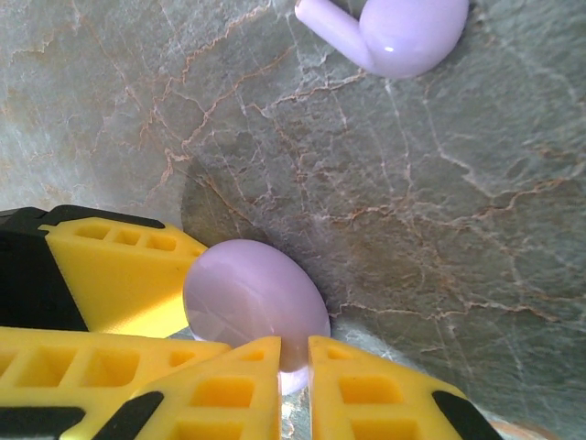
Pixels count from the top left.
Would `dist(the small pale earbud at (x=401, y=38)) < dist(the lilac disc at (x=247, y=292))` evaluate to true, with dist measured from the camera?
Yes.
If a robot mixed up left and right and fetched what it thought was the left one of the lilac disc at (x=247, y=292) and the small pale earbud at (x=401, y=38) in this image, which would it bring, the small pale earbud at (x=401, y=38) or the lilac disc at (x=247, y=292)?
The small pale earbud.
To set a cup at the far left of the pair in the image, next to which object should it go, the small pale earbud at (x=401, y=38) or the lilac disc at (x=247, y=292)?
The lilac disc.
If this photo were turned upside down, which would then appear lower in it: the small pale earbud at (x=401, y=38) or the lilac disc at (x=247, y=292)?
The small pale earbud.
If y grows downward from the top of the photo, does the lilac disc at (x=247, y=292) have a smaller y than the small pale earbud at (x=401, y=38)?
No.
